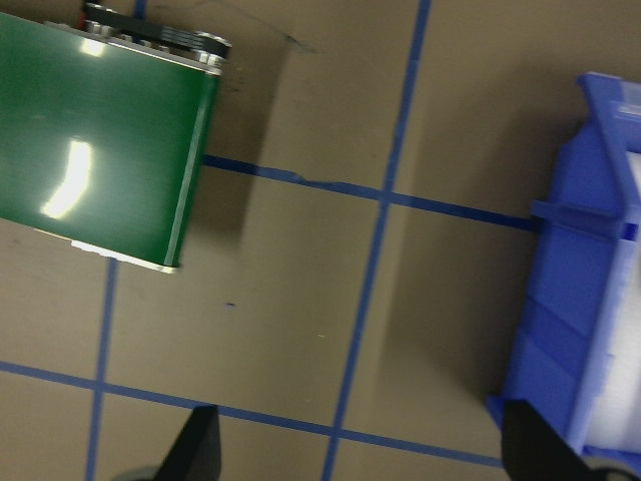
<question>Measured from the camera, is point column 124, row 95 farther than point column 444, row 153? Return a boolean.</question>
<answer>False</answer>
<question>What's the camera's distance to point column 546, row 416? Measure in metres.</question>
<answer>Around 0.351 meters.</answer>
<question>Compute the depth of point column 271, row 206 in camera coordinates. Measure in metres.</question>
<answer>Around 0.422 meters.</answer>
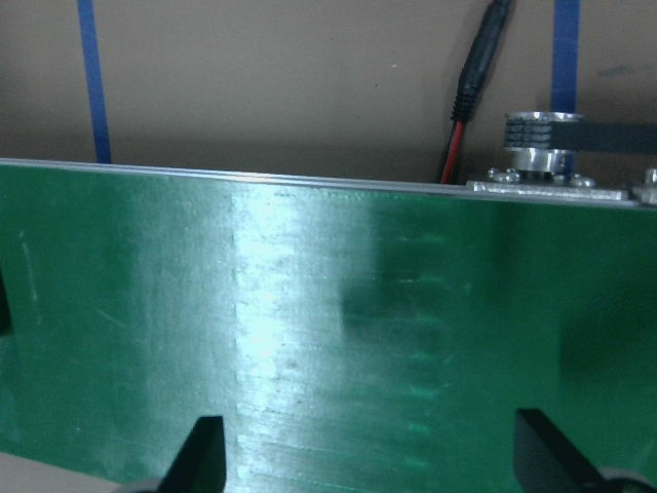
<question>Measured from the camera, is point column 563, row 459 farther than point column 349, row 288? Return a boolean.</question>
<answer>False</answer>
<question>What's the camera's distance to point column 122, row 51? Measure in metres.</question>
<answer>Around 0.257 meters.</answer>
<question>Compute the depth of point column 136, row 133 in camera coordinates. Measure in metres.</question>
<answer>Around 0.264 meters.</answer>
